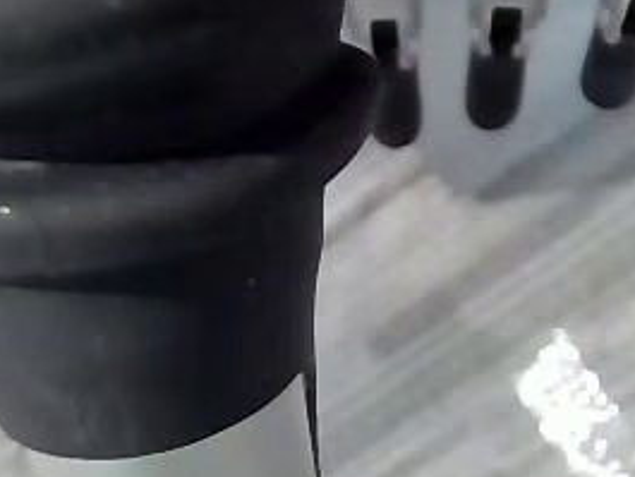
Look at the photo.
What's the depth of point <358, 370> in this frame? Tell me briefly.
The distance between the lens and point <358, 370> is 647mm.
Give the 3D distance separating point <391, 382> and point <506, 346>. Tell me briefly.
Measured point to point, point <391, 382> and point <506, 346> are 107mm apart.
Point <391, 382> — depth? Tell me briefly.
The picture puts point <391, 382> at a depth of 630mm.
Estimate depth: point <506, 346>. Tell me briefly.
Measured from the camera, point <506, 346> is 587mm away.
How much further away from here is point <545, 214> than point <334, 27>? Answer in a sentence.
Seen from the camera, point <545, 214> lies further off than point <334, 27> by about 522mm.
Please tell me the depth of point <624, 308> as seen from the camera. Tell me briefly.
The camera is separated from point <624, 308> by 545mm.
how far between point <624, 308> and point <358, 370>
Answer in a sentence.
A straight line from point <624, 308> to point <358, 370> would be 236mm long.
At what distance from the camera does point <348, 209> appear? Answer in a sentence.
Relative to the camera, point <348, 209> sits at a depth of 678mm.
